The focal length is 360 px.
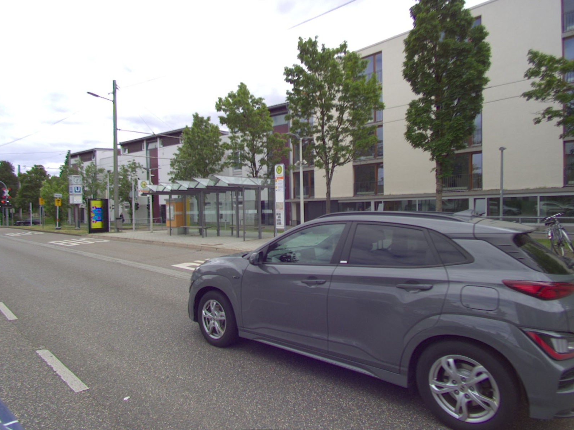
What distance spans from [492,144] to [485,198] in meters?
3.33

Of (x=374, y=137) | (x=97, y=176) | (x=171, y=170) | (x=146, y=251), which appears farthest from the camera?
(x=97, y=176)

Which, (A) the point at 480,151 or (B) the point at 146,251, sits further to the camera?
(A) the point at 480,151

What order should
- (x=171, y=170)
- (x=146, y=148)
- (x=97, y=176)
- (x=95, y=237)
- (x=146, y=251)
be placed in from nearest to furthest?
(x=146, y=251)
(x=95, y=237)
(x=171, y=170)
(x=146, y=148)
(x=97, y=176)

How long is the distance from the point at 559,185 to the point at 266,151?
60.6ft

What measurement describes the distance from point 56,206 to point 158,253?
22.5 meters

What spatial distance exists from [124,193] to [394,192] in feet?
105

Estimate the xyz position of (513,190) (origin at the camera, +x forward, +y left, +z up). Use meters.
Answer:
(20.49, -12.40, 1.29)

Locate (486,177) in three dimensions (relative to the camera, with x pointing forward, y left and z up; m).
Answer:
(22.59, -12.11, 2.21)

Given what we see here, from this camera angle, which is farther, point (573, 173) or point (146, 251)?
point (573, 173)

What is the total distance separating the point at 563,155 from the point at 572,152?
2765 mm

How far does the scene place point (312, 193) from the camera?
34948 millimetres

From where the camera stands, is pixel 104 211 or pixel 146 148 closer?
pixel 104 211

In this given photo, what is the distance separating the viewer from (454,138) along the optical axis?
16913 millimetres

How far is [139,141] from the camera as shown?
148 ft

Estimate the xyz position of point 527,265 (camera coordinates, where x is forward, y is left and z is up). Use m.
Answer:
(2.67, -1.72, -0.35)

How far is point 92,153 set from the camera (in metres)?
53.0

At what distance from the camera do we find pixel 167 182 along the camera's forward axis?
42997 mm

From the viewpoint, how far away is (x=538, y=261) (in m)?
2.74

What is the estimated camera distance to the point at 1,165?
67840mm

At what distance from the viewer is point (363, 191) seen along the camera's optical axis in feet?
100.0

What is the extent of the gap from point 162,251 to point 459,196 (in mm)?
17858

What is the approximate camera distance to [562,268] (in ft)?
7.58
